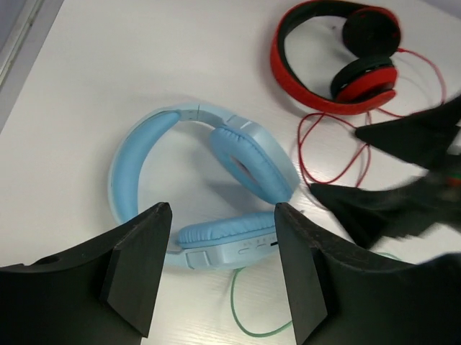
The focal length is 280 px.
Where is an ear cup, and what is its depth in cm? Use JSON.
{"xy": [221, 231], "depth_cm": 26.9}
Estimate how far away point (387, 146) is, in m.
0.29
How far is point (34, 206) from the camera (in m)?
0.32
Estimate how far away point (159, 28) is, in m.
0.38
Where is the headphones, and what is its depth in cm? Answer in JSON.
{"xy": [362, 86], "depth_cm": 36.3}
